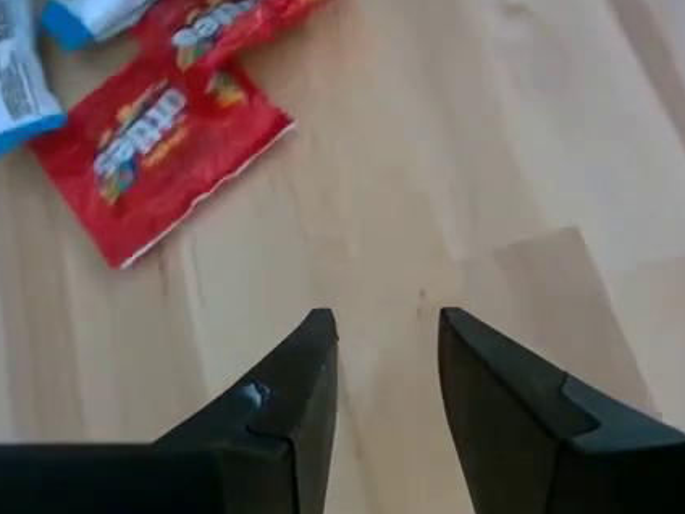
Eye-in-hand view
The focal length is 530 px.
**Question:** Range to pixel [96, 18]? Tell me briefly.
**Answer:** Around 20 centimeters.

**Question:** How far into the scene is pixel [532, 324], counting from the camera? Tell me briefly.
**Answer:** Pixel [532, 324] sits about 17 centimeters away.

**Question:** I want to know how far pixel [91, 154] is from the camera. Tell me briefly.
**Answer:** I'd estimate 20 centimeters.

**Question:** What's the depth to pixel [605, 257]? Tell me briefly.
**Answer:** I'd estimate 17 centimeters.

**Question:** Calculate the distance from pixel [569, 122] to pixel [91, 154]. Tell me briefly.
**Answer:** Roughly 17 centimeters in a straight line.

